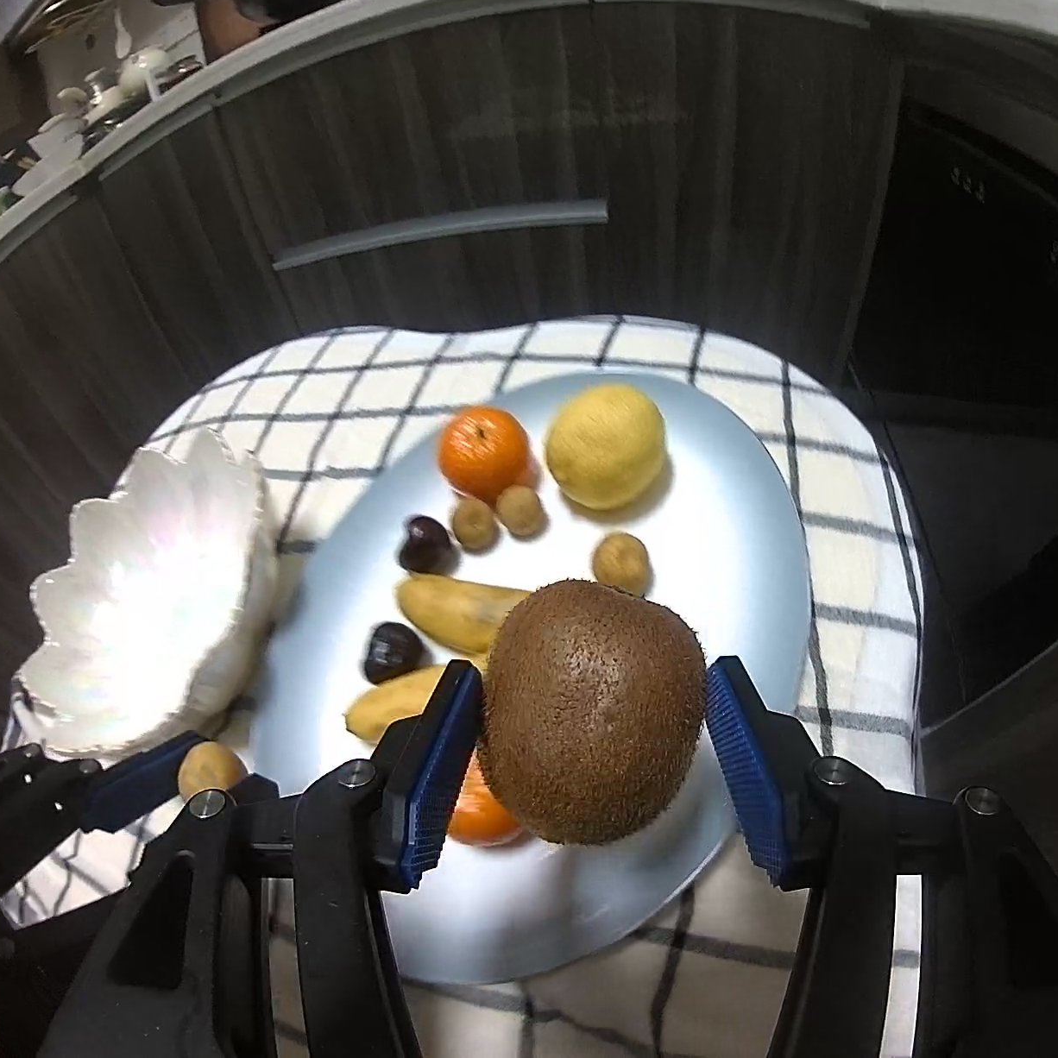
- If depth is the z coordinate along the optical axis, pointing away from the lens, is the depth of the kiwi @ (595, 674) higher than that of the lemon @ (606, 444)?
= no
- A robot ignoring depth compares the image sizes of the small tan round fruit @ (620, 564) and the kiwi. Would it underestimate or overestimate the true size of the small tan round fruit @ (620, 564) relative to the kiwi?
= underestimate
